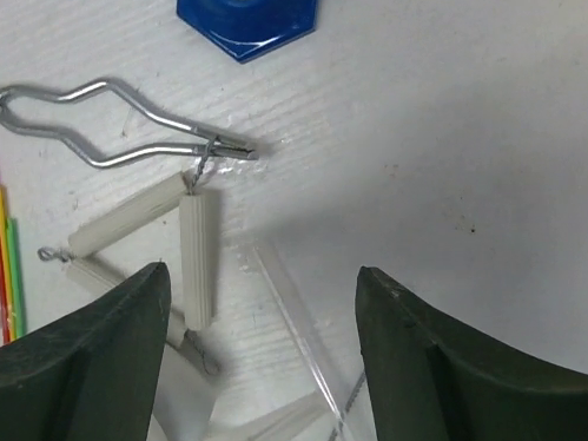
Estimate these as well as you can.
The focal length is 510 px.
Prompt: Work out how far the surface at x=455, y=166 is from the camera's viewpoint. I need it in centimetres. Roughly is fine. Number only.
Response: 19

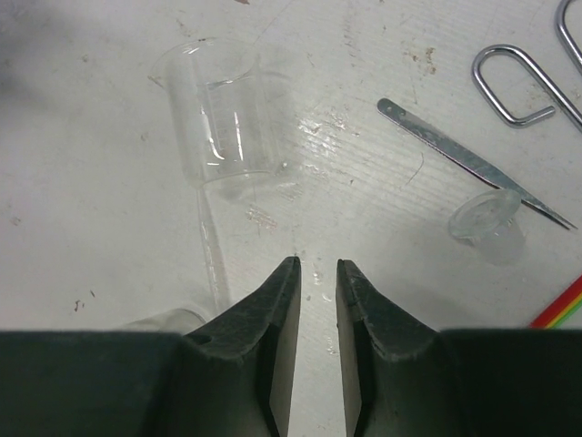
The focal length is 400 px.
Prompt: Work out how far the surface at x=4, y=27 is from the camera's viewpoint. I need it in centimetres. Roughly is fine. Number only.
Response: 32

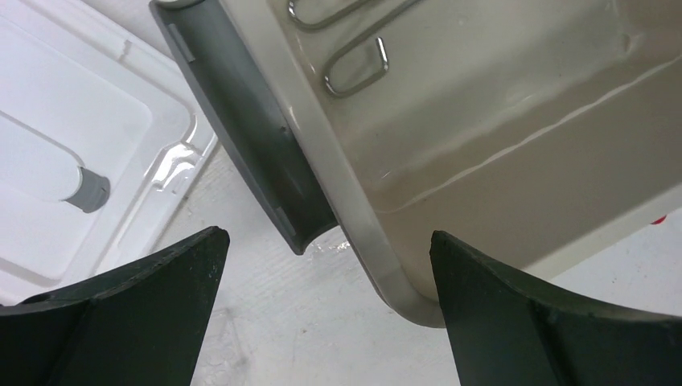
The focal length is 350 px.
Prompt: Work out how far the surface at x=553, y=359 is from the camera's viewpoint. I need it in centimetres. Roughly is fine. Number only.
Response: 6

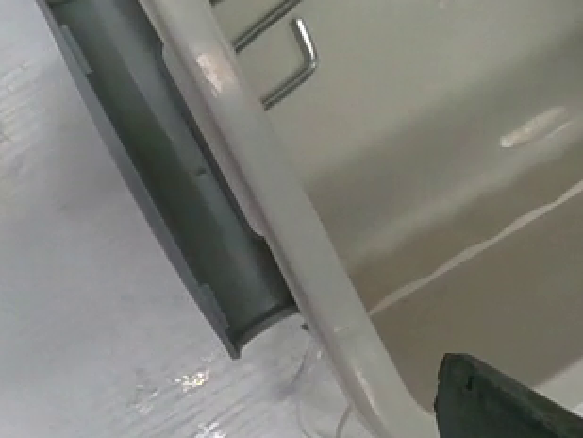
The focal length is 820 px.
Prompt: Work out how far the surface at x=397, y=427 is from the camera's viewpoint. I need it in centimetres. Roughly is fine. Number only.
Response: 21

